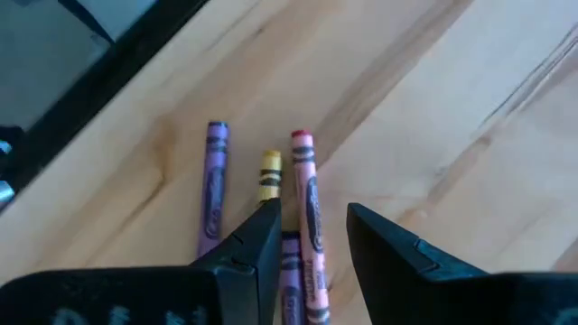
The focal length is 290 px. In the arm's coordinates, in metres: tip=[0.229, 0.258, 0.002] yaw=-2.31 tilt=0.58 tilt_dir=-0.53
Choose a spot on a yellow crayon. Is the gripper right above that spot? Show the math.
Yellow crayon: at (269, 180)
Spot straight below the gripper: (324, 213)
Error right in the picture ≈ -0.021 m
Error up in the picture ≈ 0.013 m
Picture right, in the arm's axes = (cos(yaw), sin(yaw)) = (cos(-2.31), sin(-2.31)) = (-0.674, -0.739)
Picture up, in the arm's axes = (-sin(yaw), cos(yaw)) = (0.739, -0.674)
Move = error right * picture right + error up * picture up = -0.021 * (-0.674, -0.739) + 0.013 * (0.739, -0.674) = (0.024, 0.007) m
New position = tip + move = (0.229, 0.258) + (0.024, 0.007) = (0.253, 0.265) m
Length of the move = sqrt(0.024^2 + 0.007^2) = 0.025 m
Lined up (within 0.02 m)? 0.025 >= 0.02, so no
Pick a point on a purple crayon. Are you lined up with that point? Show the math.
Purple crayon: at (218, 131)
Spot straight below the gripper: (324, 213)
Error right in the picture ≈ -0.043 m
Error up in the picture ≈ 0.034 m
Picture right, in the arm's axes = (cos(yaw), sin(yaw)) = (cos(-2.31), sin(-2.31)) = (-0.674, -0.739)
Picture up, in the arm's axes = (-sin(yaw), cos(yaw)) = (0.739, -0.674)
Move = error right * picture right + error up * picture up = -0.043 * (-0.674, -0.739) + 0.034 * (0.739, -0.674) = (0.054, 0.009) m
New position = tip + move = (0.229, 0.258) + (0.054, 0.009) = (0.283, 0.267) m
Length of the move = sqrt(0.054^2 + 0.009^2) = 0.055 m
Lined up (within 0.02 m)? 0.055 >= 0.02, so no
